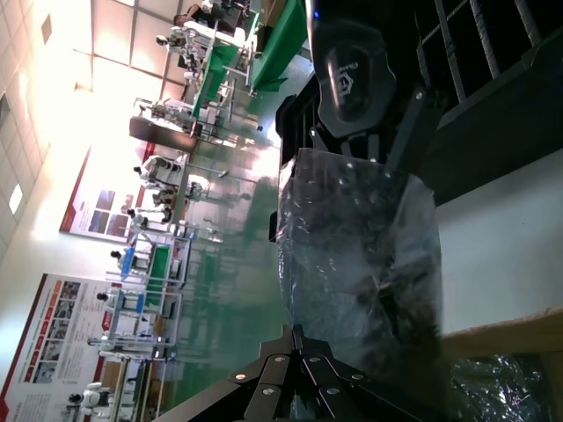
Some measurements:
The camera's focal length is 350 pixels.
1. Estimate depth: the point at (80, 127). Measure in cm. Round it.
795 centimetres
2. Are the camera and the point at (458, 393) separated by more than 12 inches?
yes
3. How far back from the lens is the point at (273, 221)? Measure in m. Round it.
0.69 metres
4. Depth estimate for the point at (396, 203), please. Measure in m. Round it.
0.21 metres
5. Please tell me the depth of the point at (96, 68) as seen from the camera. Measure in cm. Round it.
791 centimetres
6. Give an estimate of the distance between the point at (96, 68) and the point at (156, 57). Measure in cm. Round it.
141 centimetres
